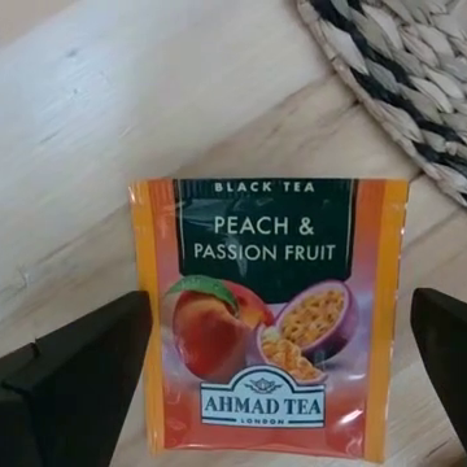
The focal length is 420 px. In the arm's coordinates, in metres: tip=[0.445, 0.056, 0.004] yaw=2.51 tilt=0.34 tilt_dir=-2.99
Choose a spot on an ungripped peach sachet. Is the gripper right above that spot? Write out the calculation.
Ungripped peach sachet: at (266, 315)
Going straight down, the gripper lands at: (284, 310)
Gap right in the picture ~ -0.006 m
Gap up in the picture ~ 0.002 m
Picture right, in the arm's axes = (cos(yaw), sin(yaw)) = (cos(2.51), sin(2.51)) = (-0.807, 0.590)
Picture up, in the arm's axes = (-sin(yaw), cos(yaw)) = (-0.590, -0.807)
Move = gap right * picture right + gap up * picture up = -0.006 * (-0.807, 0.590) + 0.002 * (-0.590, -0.807) = (0.004, -0.005) m
Target = tip + move = (0.445, 0.056) + (0.004, -0.005) = (0.449, 0.051) m
Length of the move = sqrt(0.004**2 + (-0.005)**2) = 0.006 m
Lined up (within 0.02 m)? 0.006 < 0.02, so yes
